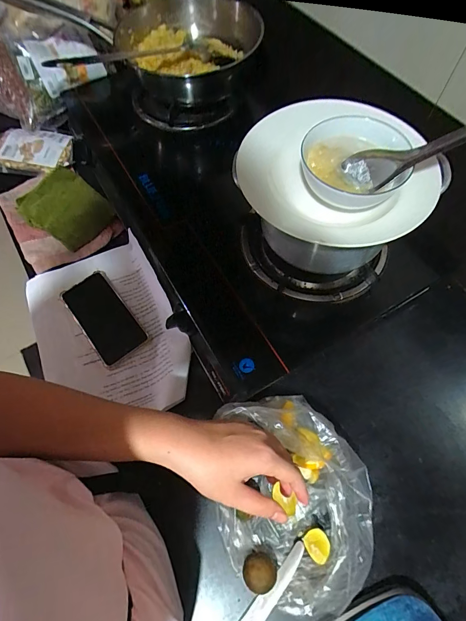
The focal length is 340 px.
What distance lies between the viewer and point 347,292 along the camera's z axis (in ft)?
1.482

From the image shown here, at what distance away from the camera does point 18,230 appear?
0.622 m

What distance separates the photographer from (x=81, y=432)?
0.301 m

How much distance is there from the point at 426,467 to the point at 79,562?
0.419m

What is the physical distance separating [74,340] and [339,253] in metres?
0.405

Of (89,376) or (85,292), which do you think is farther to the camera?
(85,292)

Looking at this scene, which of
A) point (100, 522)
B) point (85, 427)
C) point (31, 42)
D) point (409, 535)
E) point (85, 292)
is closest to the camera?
point (100, 522)

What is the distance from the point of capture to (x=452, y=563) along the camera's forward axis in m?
0.398

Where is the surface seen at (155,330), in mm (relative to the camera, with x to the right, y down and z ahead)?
(-119, 31, 522)

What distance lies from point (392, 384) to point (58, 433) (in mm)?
430

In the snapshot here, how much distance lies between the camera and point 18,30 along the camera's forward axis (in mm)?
685

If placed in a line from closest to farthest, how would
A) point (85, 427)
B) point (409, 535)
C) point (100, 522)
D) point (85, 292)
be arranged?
point (100, 522)
point (85, 427)
point (409, 535)
point (85, 292)

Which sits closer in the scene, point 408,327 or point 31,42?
point 408,327

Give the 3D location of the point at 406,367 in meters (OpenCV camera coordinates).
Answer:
(0.256, 0.084, 0.501)

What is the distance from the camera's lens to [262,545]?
0.403 meters

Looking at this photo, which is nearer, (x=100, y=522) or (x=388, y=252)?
(x=100, y=522)

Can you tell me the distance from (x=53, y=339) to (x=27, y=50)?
0.563 meters

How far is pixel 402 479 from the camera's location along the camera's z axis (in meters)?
0.438

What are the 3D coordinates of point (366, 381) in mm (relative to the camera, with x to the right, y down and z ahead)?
(194, 103, 496)

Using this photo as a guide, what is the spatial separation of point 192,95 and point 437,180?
419mm

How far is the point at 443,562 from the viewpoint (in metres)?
0.398

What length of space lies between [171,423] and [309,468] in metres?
0.218

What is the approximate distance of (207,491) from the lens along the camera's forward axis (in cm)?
30.3
